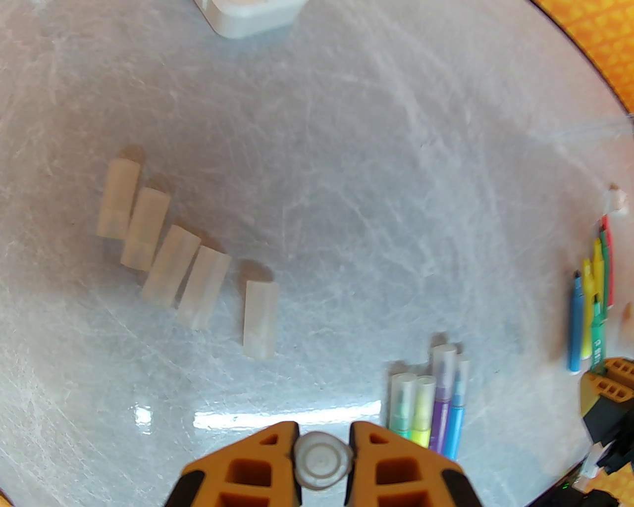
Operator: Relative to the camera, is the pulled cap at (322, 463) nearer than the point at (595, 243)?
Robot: Yep
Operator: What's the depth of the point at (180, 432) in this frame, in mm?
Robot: 152 mm
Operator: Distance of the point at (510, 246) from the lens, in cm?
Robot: 21.9 cm
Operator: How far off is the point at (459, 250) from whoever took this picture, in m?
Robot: 0.201 m
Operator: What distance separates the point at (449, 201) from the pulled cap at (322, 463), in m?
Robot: 0.176 m
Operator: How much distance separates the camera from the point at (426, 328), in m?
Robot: 0.196 m
